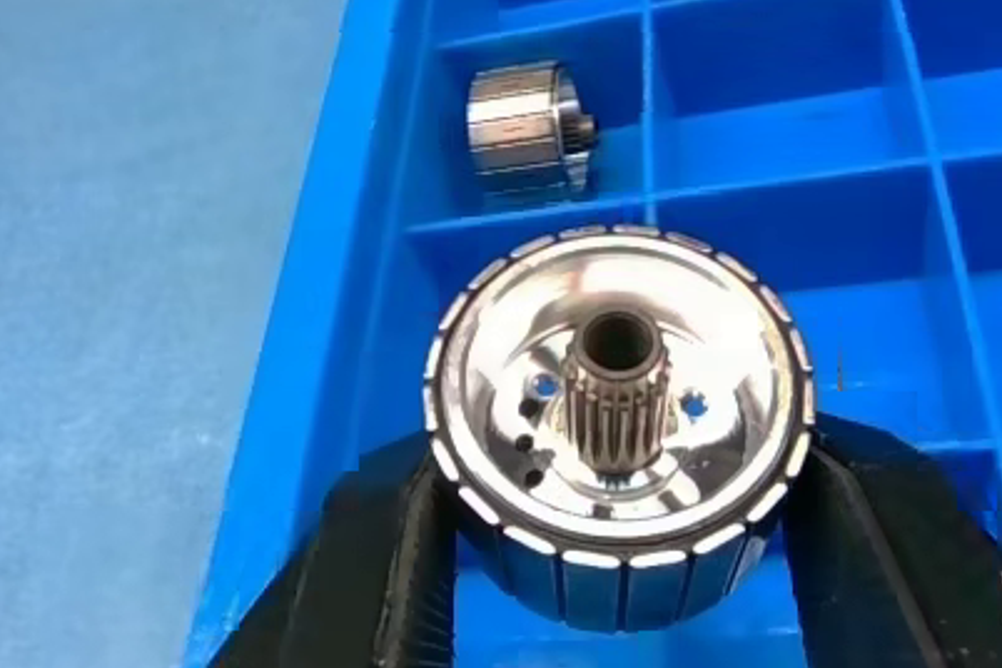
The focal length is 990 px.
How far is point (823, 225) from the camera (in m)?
0.19
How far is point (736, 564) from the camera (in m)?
0.09
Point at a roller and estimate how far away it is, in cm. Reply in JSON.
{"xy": [619, 424], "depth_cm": 9.0}
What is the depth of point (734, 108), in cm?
23.6
